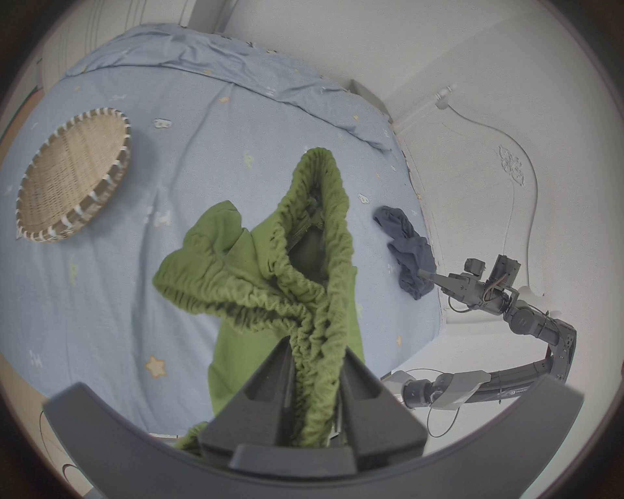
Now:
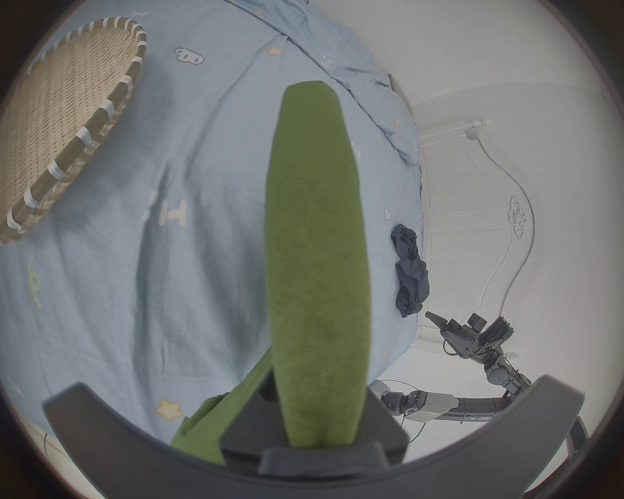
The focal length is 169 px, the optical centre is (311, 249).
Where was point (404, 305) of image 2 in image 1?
[409, 284]
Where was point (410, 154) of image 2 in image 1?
[381, 141]
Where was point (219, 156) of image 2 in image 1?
[189, 181]
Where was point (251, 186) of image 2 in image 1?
[213, 195]
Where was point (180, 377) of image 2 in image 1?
[166, 335]
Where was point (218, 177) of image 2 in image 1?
[190, 193]
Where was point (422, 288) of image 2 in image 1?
[424, 261]
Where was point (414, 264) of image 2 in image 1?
[411, 241]
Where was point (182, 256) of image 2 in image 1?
[169, 244]
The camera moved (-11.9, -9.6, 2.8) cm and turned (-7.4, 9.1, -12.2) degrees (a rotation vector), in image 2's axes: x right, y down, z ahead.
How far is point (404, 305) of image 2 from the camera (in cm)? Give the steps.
Match in image 1: (409, 284)
Lens distortion: too large to triangulate
Estimated depth ≈ 56.3 cm
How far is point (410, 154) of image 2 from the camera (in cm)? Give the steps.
Match in image 1: (381, 141)
Lens distortion: too large to triangulate
Estimated depth ≈ 65.1 cm
